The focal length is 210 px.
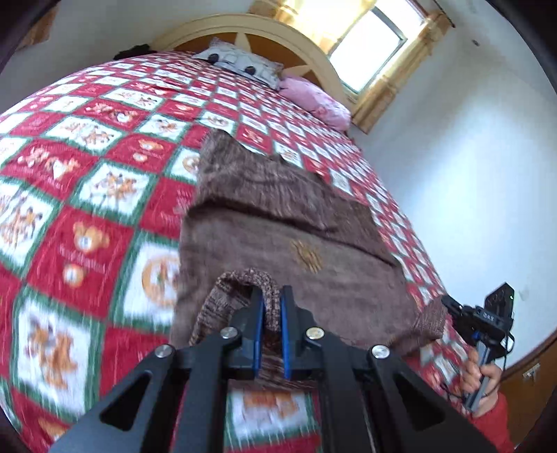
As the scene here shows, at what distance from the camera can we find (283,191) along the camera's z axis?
1.152 ft

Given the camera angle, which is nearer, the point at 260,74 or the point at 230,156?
the point at 230,156

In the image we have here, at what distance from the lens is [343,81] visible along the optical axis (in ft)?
5.029

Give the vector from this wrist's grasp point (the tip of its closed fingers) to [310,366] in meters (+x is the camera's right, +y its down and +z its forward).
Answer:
(0.014, 0.011, -0.065)

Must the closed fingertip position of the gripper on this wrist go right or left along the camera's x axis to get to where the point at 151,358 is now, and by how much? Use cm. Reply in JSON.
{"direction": "left", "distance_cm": 4.2}

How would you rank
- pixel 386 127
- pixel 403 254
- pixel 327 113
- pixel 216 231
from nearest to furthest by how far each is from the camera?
pixel 216 231, pixel 403 254, pixel 327 113, pixel 386 127

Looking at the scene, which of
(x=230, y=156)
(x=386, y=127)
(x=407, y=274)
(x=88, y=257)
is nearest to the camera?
(x=88, y=257)

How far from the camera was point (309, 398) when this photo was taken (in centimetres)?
16.2

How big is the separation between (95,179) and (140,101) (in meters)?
0.294

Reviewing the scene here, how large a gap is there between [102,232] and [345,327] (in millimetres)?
291

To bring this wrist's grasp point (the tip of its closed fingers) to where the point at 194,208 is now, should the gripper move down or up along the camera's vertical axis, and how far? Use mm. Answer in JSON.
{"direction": "up", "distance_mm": 68}

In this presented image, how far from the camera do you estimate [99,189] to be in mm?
177

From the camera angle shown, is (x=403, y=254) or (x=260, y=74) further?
(x=260, y=74)

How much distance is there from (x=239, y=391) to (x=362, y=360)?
4.88 inches

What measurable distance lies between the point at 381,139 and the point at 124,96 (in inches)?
92.96

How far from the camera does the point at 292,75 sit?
133.8 cm

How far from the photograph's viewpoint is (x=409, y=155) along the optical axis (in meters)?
1.796

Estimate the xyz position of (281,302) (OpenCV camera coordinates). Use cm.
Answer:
(0.5, 3.3, 10.7)

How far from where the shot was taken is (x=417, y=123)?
5.561ft

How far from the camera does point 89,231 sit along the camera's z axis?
147mm

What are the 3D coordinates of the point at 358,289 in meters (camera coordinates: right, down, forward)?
(0.129, 0.078, 0.296)

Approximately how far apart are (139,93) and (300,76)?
5.050ft

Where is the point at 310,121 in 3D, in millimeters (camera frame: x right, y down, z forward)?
(216, -662, 1071)

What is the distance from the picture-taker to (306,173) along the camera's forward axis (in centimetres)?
47.8

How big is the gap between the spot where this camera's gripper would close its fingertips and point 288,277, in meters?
0.118

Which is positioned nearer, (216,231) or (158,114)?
(216,231)

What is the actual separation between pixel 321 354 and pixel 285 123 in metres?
0.808
